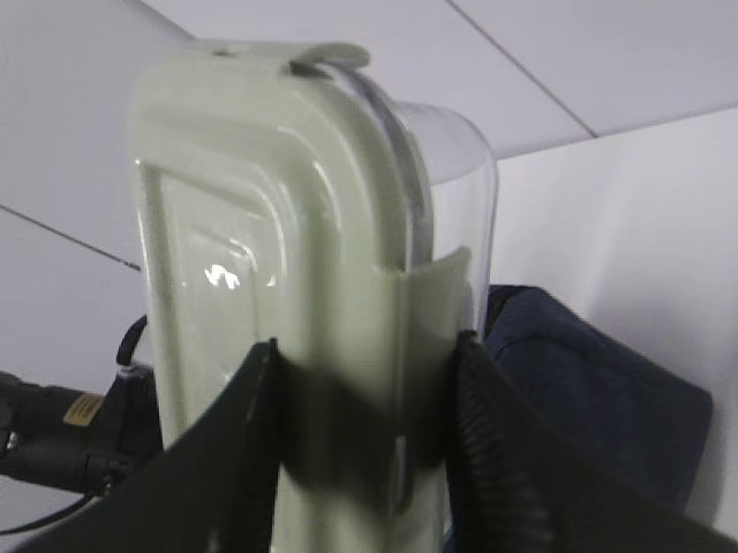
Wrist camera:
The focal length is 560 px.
The vector from pixel [235, 436] to the lunch box at [290, 230] has a length of 1.4 in.
Between pixel [495, 248] and the lunch box at [290, 230], the one that comes first in depth is the lunch box at [290, 230].
Measured from the camera, pixel [624, 499] is 2.6 in away.
Checking pixel [469, 39] against pixel [235, 436], the farther from the camera turns out to be pixel [469, 39].
